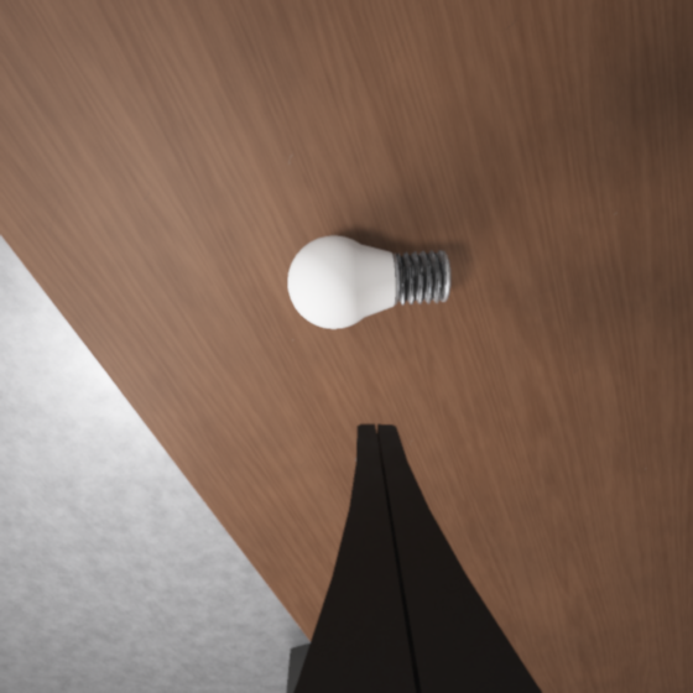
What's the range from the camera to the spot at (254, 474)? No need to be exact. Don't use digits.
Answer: Two hundred seventy-seven millimetres
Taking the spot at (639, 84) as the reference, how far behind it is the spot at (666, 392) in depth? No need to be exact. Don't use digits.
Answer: Seventy-one millimetres
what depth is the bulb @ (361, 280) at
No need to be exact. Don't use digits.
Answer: One hundred eighty millimetres
